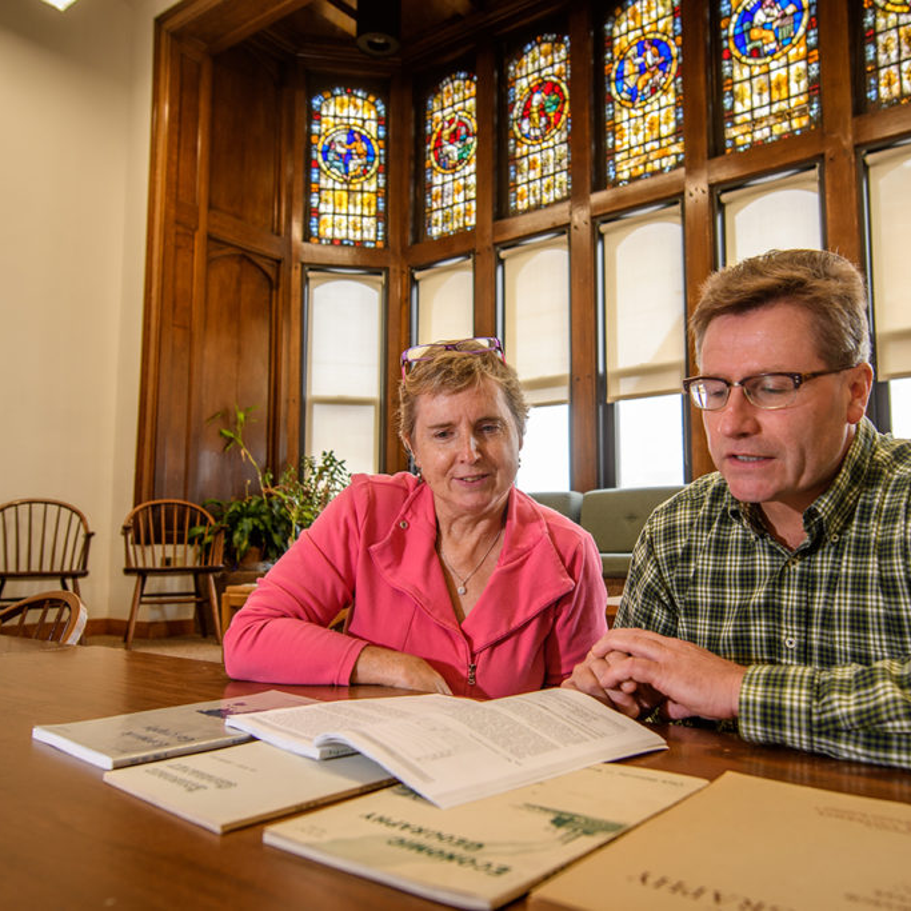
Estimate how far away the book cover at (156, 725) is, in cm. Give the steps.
Edges: (41, 743), (316, 702)
True span ~ 27.4 cm
Apparent span = sqrt((316 - 41)**2 + (743 - 702)**2) = 278 px
Focal length ~ 800 px
Distance from the camera = focal length * true span / apparent span = 800 * 27.4 / 278 = 78.8 cm
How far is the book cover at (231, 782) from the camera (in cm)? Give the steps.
Edges: (105, 773), (393, 780)
True span ~ 22.9 cm
Apparent span = sqrt((393 - 105)**2 + (780 - 773)**2) = 288 px
Distance from the camera = focal length * true span / apparent span = 800 * 22.9 / 288 = 63.6 cm
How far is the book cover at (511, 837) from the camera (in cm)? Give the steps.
Edges: (263, 831), (706, 784)
True span ~ 28.7 cm
Apparent span = sqrt((706 - 263)**2 + (831 - 784)**2) = 445 px
Distance from the camera = focal length * true span / apparent span = 800 * 28.7 / 445 = 51.6 cm
